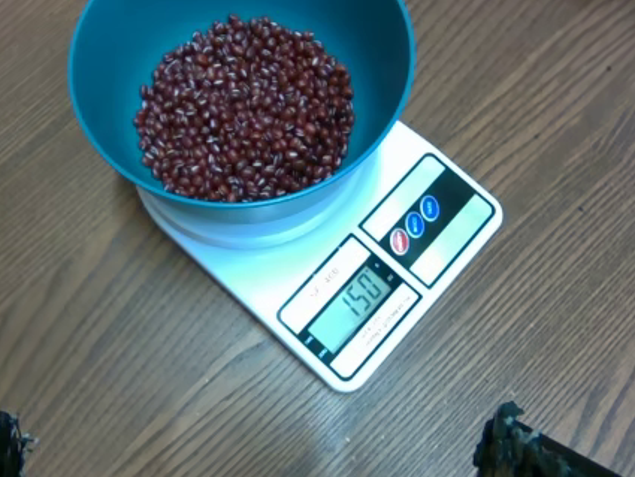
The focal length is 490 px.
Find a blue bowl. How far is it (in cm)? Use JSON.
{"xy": [130, 29], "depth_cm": 27.3}
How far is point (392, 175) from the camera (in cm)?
29.5
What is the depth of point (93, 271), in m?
0.312
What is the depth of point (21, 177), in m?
0.336
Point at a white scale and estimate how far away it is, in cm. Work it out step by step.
Position in the image: (339, 269)
Edges: (238, 299), (399, 123)
Span in the image = √((399 - 238)² + (299 - 123)²) = 239 px
Real span ≈ 15.0 cm
Distance = focal length · real span / span in the image = 490 · 15.0 / 239 = 30.8 cm
